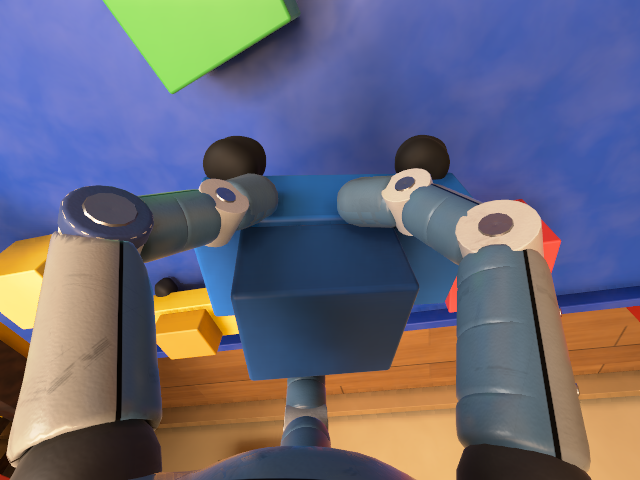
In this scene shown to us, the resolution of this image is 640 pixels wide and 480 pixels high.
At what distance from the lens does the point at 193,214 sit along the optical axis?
0.283 ft

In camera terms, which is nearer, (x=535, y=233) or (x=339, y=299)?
(x=535, y=233)

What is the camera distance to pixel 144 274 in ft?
0.219

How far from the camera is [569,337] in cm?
129.5

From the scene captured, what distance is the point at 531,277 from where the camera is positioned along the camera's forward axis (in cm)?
6.1

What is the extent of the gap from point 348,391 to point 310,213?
171.4 centimetres

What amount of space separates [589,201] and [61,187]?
544 millimetres

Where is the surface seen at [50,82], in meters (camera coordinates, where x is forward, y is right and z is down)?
(0.263, -0.227, -0.133)

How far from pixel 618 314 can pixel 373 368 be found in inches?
61.66

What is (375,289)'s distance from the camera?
98 mm

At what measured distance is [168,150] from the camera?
11.70 inches

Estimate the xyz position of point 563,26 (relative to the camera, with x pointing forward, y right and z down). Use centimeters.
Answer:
(22.9, 17.9, -15.7)

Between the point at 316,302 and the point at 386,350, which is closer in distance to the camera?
the point at 316,302

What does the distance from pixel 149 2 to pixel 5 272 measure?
31.0cm

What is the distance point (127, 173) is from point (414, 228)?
1.046ft

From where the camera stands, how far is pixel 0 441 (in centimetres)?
195.4

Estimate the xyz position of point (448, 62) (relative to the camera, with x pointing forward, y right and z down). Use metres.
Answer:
(0.245, 0.101, -0.140)

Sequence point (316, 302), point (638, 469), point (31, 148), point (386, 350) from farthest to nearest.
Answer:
point (638, 469) > point (31, 148) > point (386, 350) > point (316, 302)

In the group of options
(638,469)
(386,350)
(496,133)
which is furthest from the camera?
(638,469)

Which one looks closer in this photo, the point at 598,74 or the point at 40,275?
the point at 598,74

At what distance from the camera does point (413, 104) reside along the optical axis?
0.265 m

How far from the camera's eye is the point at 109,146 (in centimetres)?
29.6

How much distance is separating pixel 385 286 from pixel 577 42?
27.4 centimetres
